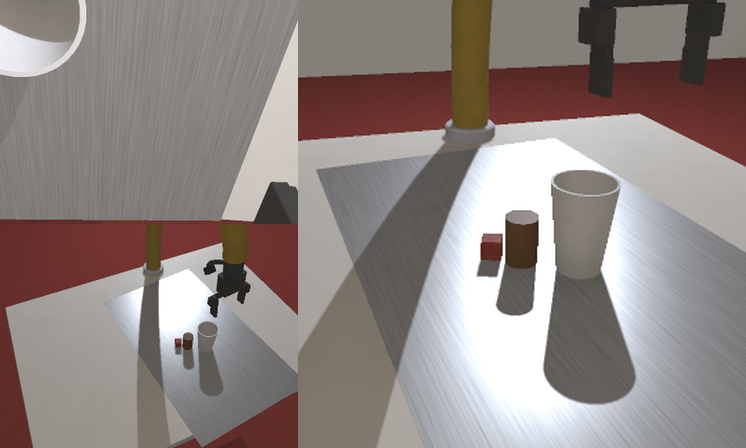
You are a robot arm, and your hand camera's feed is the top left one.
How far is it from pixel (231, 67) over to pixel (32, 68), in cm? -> 18.2 centimeters
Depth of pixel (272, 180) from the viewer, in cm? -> 40.6 centimeters, roughly.
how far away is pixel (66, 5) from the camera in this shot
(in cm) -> Pixel (66, 5) sits about 21.5 centimeters away.
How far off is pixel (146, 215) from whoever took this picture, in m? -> About 0.422 meters from the camera.
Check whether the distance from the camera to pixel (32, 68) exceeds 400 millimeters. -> No
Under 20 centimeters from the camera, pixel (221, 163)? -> No
